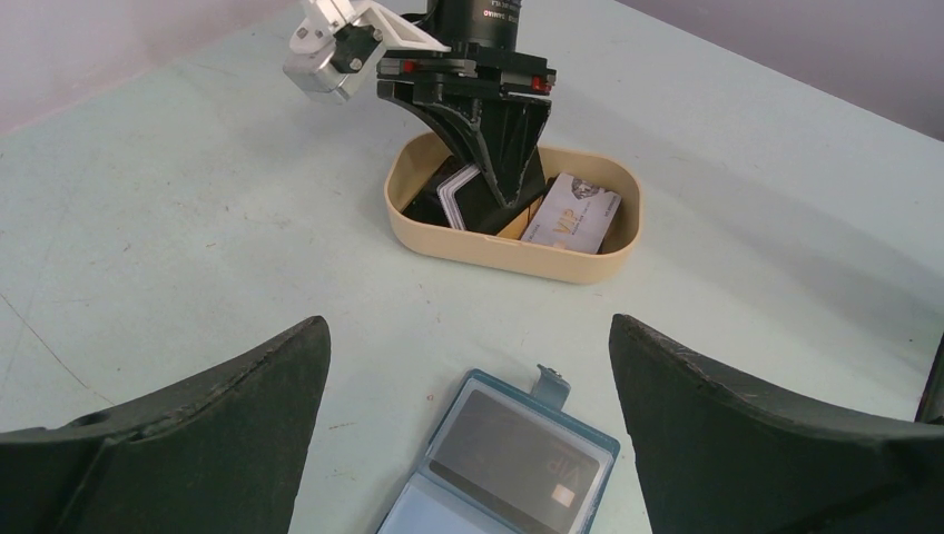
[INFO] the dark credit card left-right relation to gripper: right
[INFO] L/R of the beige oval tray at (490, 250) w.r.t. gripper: right
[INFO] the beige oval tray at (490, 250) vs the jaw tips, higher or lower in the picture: higher
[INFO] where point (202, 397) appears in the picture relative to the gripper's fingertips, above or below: below
